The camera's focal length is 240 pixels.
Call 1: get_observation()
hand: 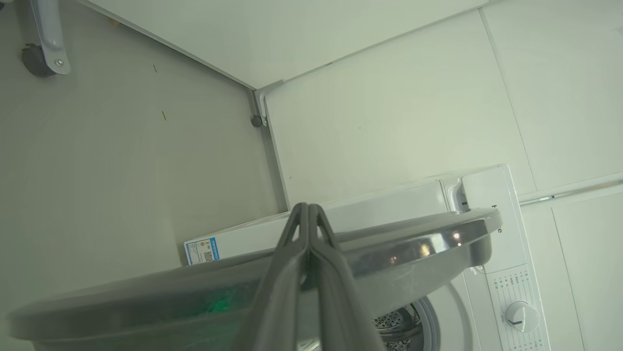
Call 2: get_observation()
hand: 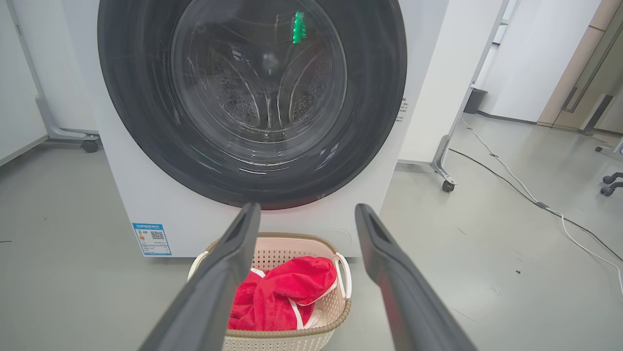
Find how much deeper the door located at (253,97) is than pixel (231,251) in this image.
~14.4 inches
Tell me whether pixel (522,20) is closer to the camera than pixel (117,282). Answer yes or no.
no
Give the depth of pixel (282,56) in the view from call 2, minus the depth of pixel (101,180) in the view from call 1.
-5.2 inches
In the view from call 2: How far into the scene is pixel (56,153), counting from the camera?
~37.6 inches
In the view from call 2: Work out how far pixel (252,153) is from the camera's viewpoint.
~18.9 inches
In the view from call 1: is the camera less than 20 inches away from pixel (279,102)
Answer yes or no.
no
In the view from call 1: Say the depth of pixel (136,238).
~22.6 inches
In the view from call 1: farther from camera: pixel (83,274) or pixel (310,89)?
pixel (310,89)
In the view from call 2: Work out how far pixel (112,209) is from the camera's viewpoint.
~28.8 inches
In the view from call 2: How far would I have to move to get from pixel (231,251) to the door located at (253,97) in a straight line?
~16.7 inches
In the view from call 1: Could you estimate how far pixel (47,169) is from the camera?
~17.5 inches
